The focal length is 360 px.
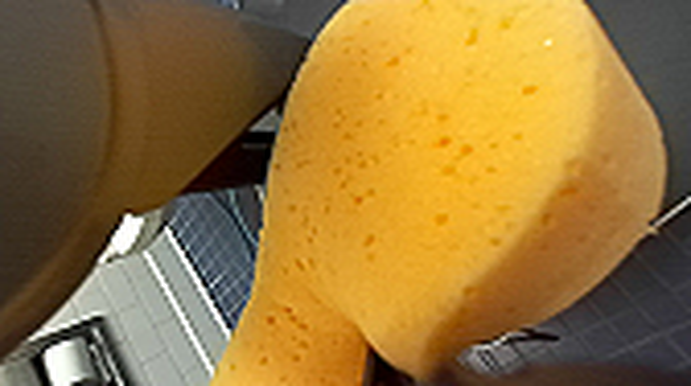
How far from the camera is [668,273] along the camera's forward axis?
0.523 metres

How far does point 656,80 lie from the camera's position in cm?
31.5

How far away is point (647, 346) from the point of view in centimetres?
54.8

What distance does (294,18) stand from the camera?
522 millimetres

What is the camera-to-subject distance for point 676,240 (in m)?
0.513

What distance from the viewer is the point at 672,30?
0.307 metres

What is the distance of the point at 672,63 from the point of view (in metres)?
0.308

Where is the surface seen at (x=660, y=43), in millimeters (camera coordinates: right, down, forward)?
(283, -134, 311)

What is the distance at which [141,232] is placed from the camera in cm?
62.9

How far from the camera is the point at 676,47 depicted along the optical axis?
30.6cm

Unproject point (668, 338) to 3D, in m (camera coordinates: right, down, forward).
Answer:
(0.499, 0.214, 0.534)
